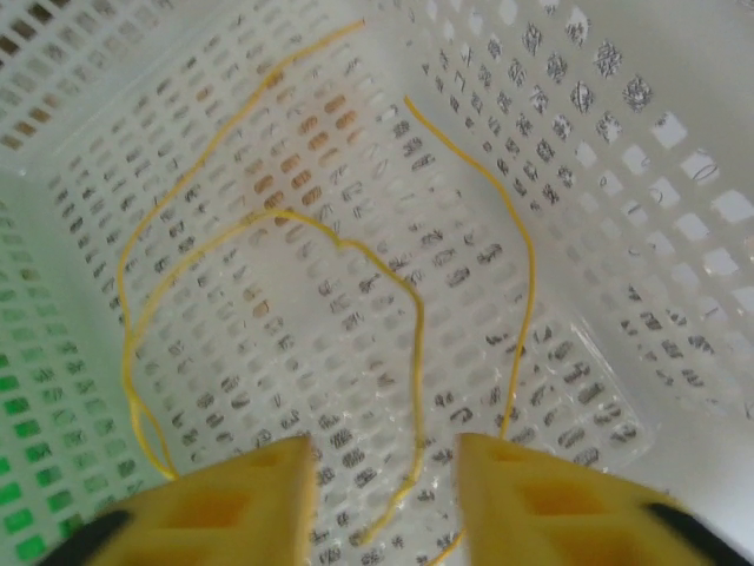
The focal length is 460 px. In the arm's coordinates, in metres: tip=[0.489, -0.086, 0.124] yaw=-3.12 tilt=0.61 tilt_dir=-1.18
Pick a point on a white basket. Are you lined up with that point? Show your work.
White basket: pixel (610, 120)
Where the gripper would land if lowered straight down: (442, 398)
Gap right in the picture ≈ 0.054 m
Gap up in the picture ≈ 0.076 m
Picture right, in the arm's axes = (cos(yaw), sin(yaw)) = (cos(-3.12), sin(-3.12)) = (-1.000, -0.022)
Picture up, in the arm's axes = (-sin(yaw), cos(yaw)) = (0.022, -1.000)
Move = gap right * picture right + gap up * picture up = 0.054 * (-1.000, -0.022) + 0.076 * (0.022, -1.000) = (-0.052, -0.077) m
New position = tip + move = (0.489, -0.086) + (-0.052, -0.077) = (0.437, -0.163) m
Length of the move = sqrt((-0.052)^2 + (-0.077)^2) = 0.093 m
Lined up (within 0.02 m)? 0.093 >= 0.02, so no
